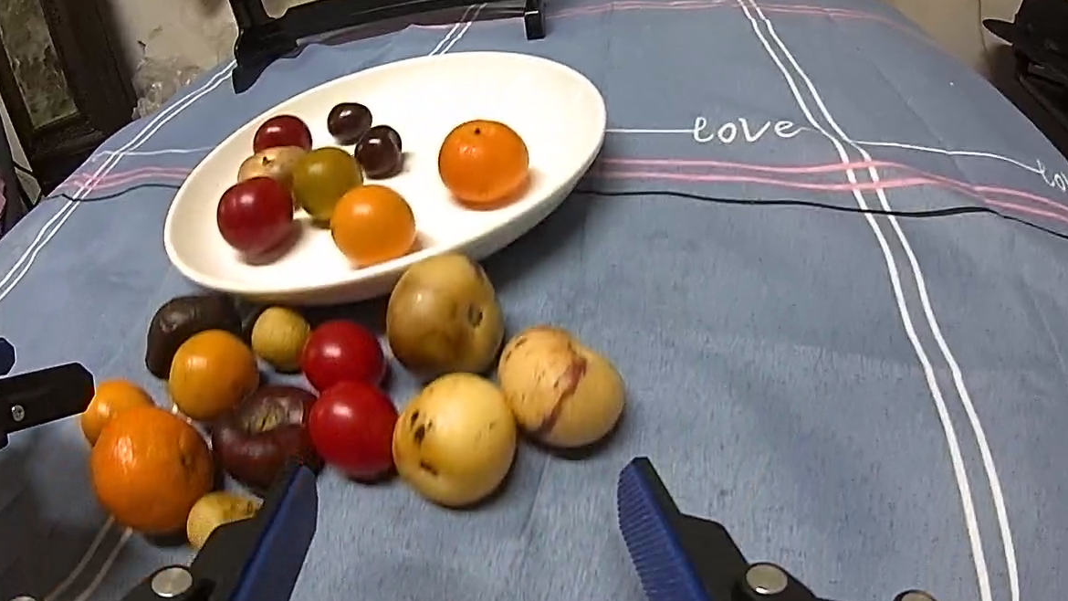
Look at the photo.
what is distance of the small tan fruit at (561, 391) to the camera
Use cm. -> ~15.9 centimetres
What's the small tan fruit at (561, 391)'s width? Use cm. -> ~4.0 centimetres
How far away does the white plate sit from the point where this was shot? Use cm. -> ~31.0 centimetres
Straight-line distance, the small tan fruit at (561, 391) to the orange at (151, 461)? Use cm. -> ~13.3 centimetres
